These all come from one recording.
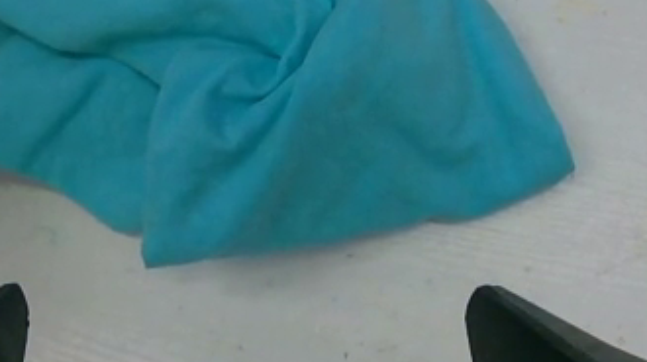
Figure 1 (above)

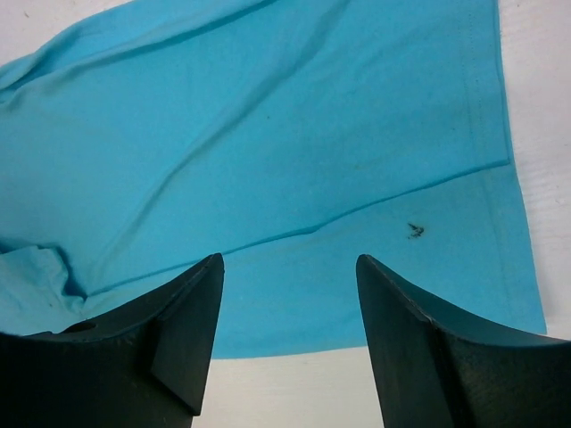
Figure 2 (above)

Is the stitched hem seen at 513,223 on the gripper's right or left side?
right
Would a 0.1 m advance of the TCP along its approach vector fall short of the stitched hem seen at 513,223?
no
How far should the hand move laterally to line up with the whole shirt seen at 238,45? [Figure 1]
left: 0.005 m
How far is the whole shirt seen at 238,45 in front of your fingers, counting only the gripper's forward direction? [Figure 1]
approx. 0.167 m
